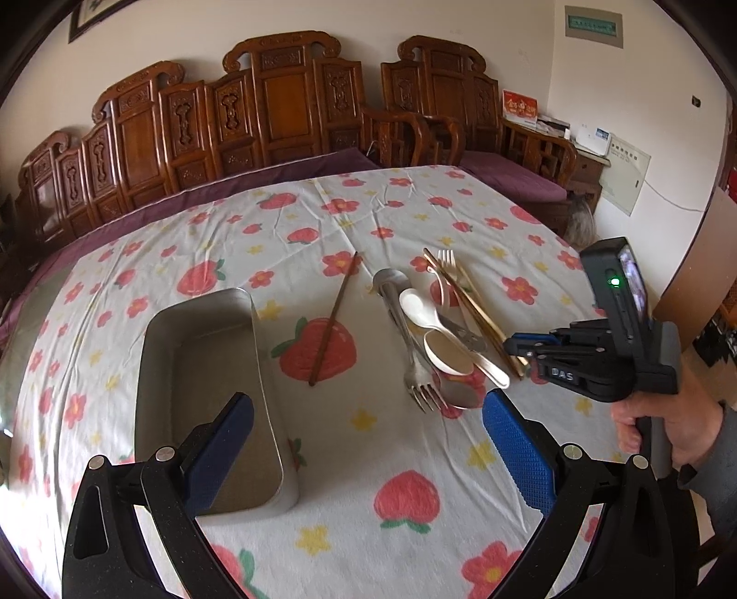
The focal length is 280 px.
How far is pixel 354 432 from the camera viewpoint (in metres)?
0.220

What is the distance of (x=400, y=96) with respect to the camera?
105.3 centimetres

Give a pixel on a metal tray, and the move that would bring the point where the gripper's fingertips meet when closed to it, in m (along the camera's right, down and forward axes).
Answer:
[203,369], offset (-0.171, 0.023, 0.125)

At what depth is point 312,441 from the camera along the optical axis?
0.214 m

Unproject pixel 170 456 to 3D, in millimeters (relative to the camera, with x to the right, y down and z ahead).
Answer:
(-60, 43, 62)

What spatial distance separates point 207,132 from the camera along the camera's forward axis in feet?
2.893

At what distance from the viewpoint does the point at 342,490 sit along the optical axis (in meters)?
0.187

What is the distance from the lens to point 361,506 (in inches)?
6.99

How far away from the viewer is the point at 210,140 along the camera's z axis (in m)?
0.906

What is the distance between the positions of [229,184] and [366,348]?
98.9 cm

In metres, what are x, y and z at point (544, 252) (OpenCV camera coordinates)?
(0.303, -0.106, 0.412)

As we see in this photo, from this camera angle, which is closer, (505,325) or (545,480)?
(545,480)

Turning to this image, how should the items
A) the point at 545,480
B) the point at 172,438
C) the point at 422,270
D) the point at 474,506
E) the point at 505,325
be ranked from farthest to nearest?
1. the point at 422,270
2. the point at 505,325
3. the point at 172,438
4. the point at 474,506
5. the point at 545,480

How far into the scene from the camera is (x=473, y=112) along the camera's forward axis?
1163 millimetres

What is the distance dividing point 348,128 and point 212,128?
0.609 metres

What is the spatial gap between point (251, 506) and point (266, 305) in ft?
0.725

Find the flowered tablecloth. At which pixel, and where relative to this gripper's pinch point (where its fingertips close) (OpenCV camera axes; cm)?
(369, 466), offset (0.1, 8.5, 7.0)

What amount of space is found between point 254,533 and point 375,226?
434 mm
